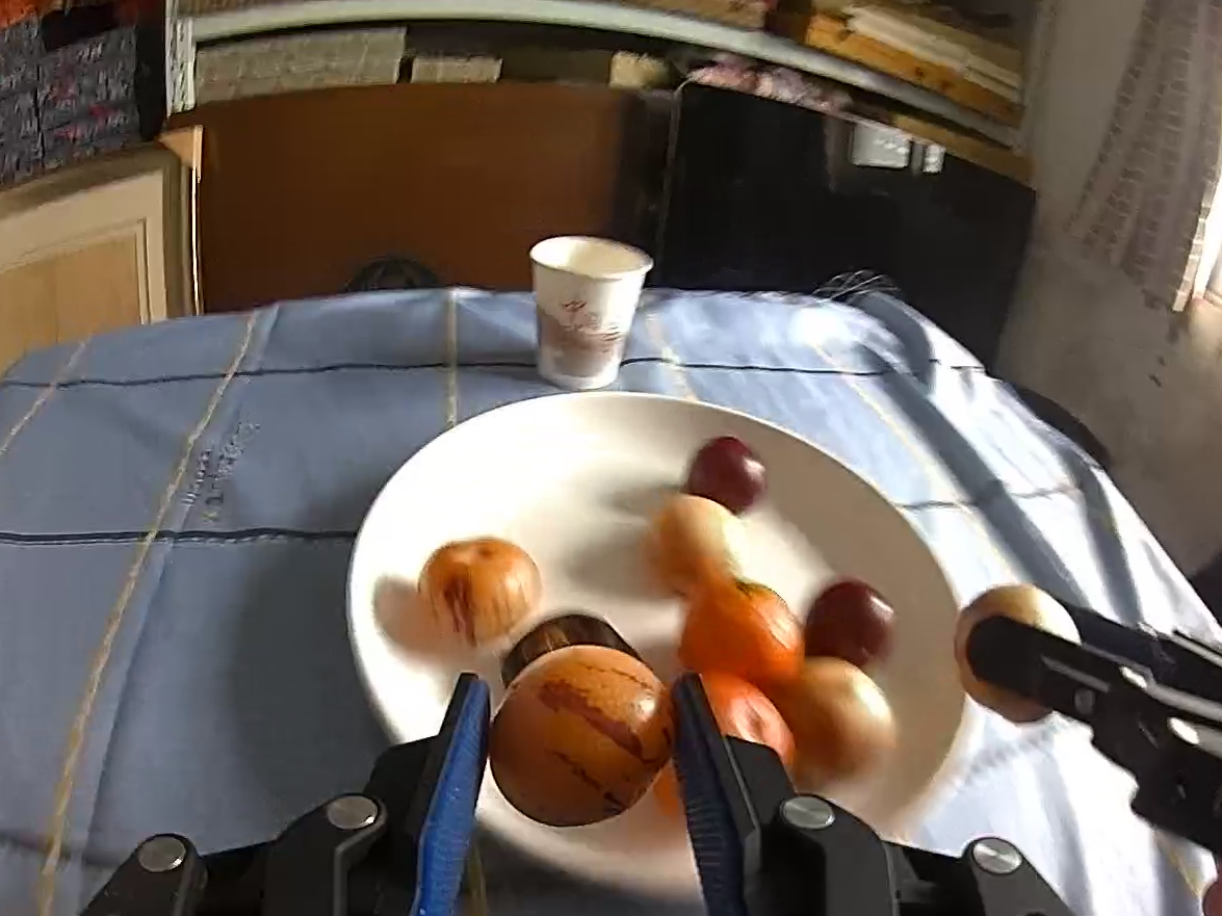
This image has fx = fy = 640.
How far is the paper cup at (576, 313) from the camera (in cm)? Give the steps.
Real size ≈ 6.2 cm
Endpoints: (536, 313), (634, 313)
Size in pixels = 634 - 536 = 98 px
Distance = focal length · real size / size in pixels = 640 · 6.2 / 98 = 40.5 cm
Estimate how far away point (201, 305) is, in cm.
99.5
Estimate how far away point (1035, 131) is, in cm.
108.0
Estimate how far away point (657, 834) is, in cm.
18.5
